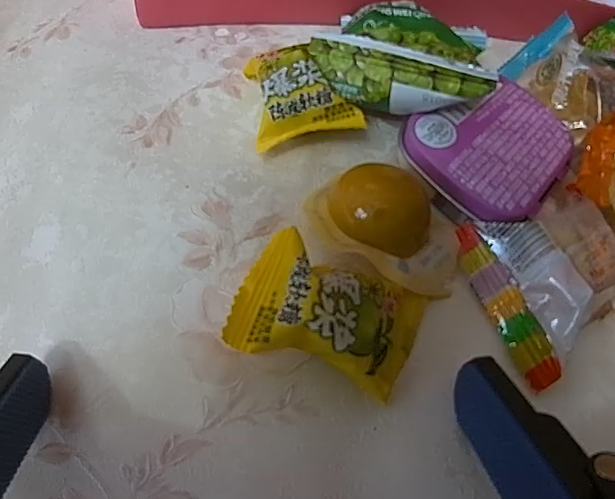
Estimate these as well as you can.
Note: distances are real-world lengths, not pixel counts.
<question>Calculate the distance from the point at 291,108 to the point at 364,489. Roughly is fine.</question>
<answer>about 0.11 m</answer>
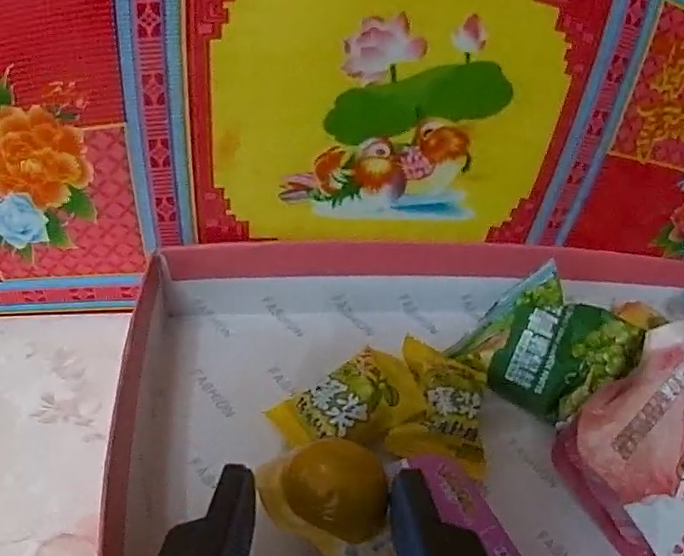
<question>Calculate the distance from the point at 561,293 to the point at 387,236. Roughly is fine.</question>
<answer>about 0.07 m</answer>
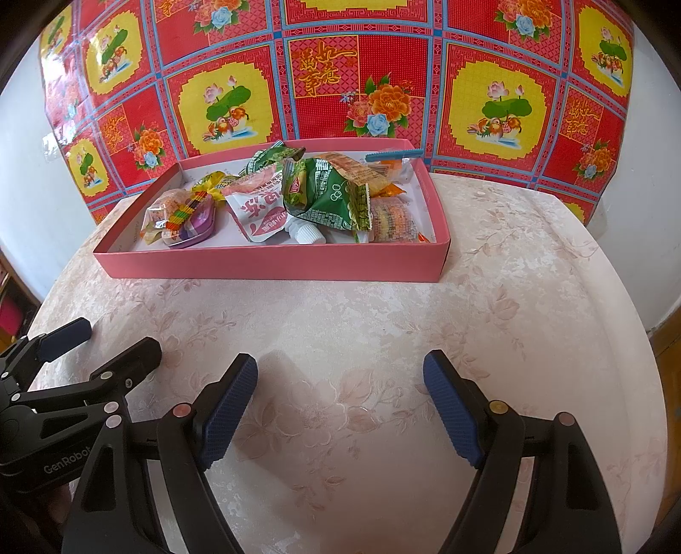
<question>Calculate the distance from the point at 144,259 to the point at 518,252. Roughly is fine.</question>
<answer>about 0.28 m</answer>
